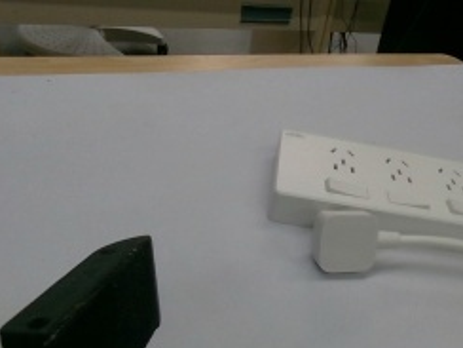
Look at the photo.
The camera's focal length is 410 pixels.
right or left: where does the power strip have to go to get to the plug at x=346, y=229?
left
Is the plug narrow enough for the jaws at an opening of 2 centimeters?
no
